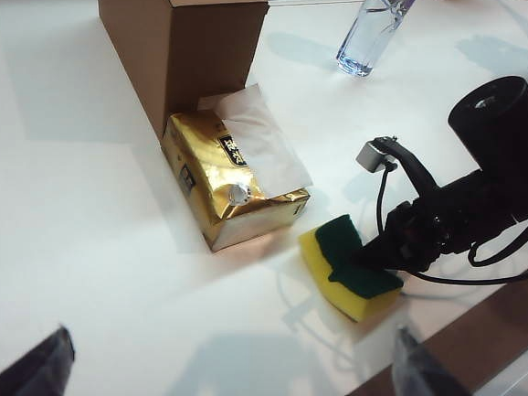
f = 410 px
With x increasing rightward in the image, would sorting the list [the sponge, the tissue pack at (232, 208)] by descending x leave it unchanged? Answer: yes
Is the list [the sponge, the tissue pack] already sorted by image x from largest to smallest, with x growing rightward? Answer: yes
